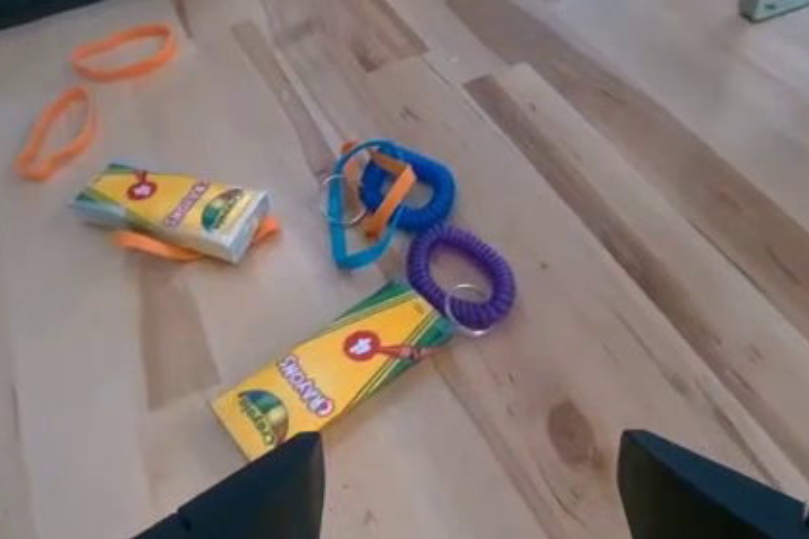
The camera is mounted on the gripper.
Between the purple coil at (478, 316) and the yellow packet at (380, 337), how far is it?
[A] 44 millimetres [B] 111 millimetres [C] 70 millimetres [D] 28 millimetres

A

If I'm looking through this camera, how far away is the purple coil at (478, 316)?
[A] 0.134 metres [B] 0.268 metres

B

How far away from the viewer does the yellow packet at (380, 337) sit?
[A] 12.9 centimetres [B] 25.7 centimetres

B

